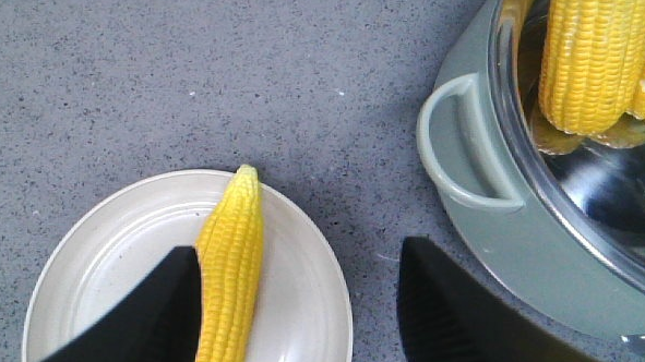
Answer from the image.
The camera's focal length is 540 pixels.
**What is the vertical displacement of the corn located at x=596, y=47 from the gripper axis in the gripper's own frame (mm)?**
Nudge it 13 mm up.

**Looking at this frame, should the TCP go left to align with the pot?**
no

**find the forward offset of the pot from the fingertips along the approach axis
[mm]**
Estimated 120 mm.

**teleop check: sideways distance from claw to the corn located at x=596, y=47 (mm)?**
About 162 mm to the right, I think.

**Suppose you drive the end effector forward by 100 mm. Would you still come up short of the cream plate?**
yes

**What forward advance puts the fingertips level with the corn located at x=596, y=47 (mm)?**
184 mm forward.

